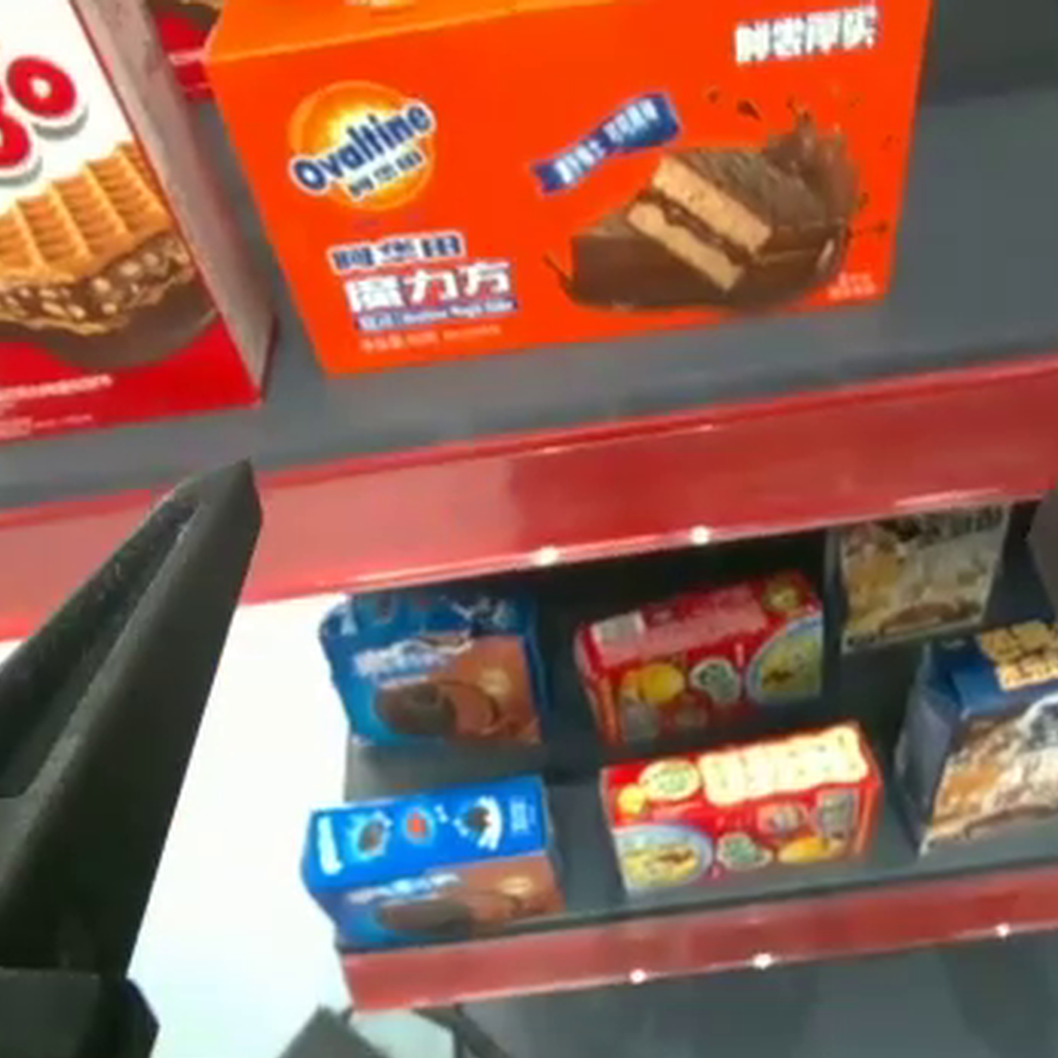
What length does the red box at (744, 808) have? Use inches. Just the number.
5.7
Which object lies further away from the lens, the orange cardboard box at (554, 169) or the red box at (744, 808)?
red box
